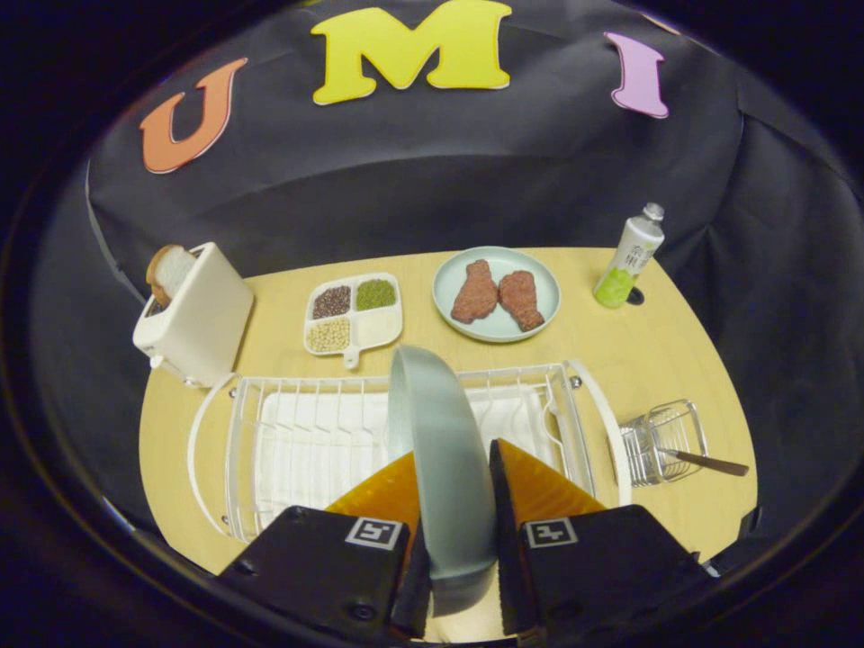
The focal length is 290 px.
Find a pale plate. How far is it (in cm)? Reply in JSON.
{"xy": [493, 329], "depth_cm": 43.3}
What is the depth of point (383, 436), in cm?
32.5
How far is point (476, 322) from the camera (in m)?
0.441
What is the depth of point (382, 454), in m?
0.310
